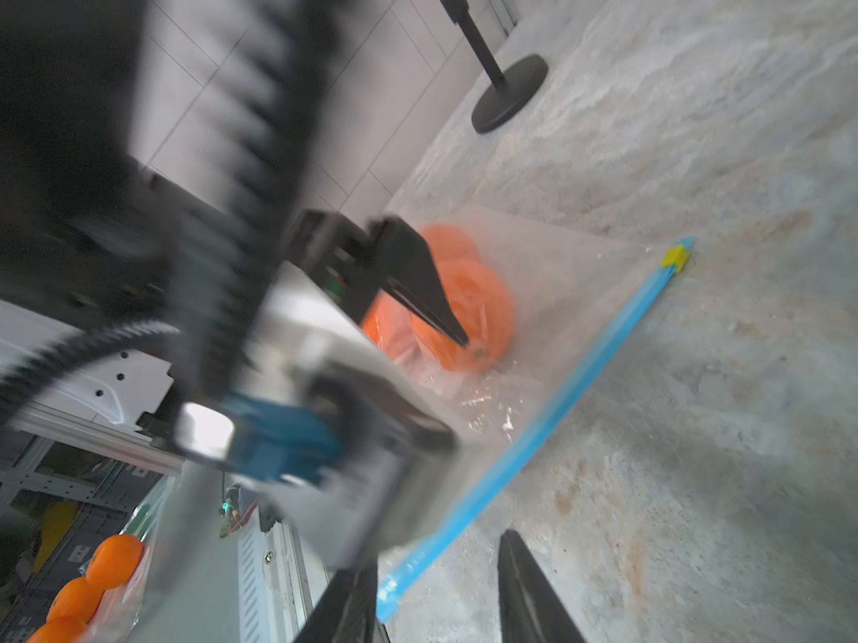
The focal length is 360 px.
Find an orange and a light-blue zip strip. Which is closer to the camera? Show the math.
Orange: pixel (117, 556), depth: about 57.5 cm
Light-blue zip strip: pixel (524, 447), depth: about 23.4 cm
Compare the depths: 23.4 < 57.5
Closer: light-blue zip strip
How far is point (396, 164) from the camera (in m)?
0.73
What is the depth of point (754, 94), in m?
0.25
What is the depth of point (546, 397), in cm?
24.3
